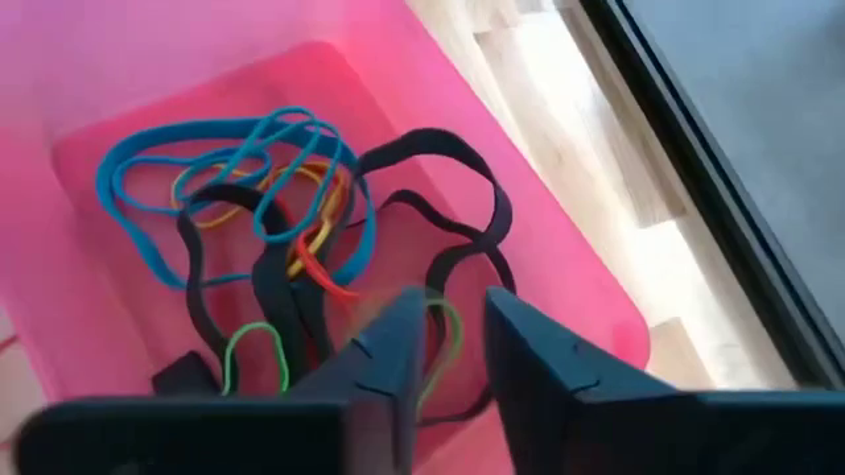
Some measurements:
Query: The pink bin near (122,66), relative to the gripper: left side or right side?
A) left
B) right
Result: A
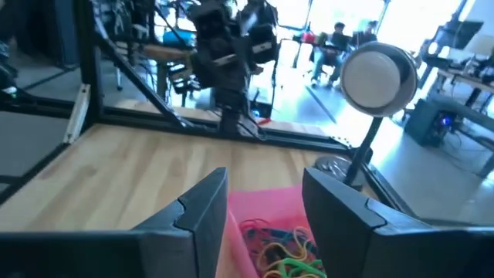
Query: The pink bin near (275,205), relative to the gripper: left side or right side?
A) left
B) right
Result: B
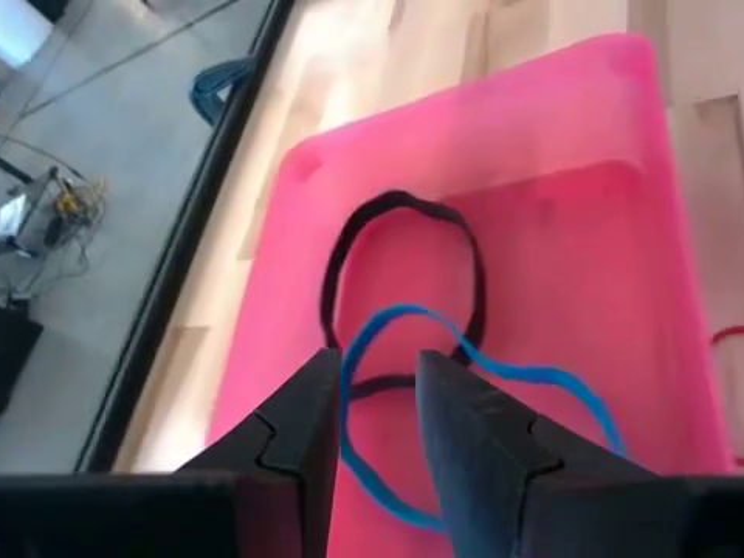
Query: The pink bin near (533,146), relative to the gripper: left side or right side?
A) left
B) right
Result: B
